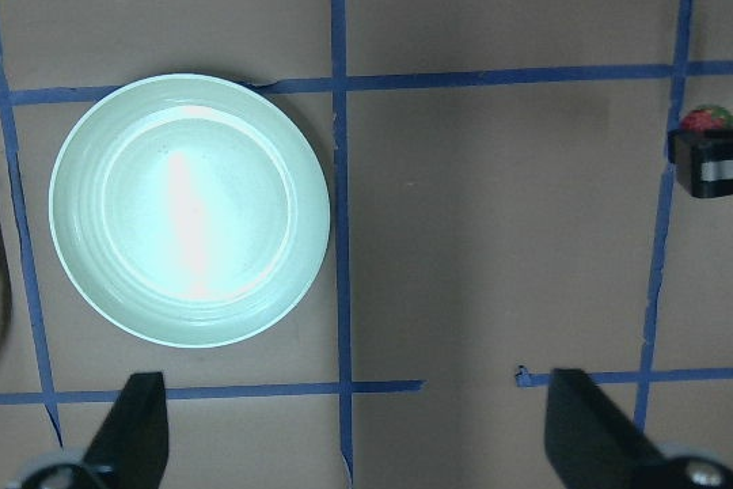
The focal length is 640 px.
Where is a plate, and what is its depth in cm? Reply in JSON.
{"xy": [188, 196], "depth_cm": 46.1}
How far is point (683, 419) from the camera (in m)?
0.520
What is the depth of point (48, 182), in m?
0.466
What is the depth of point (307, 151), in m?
0.437
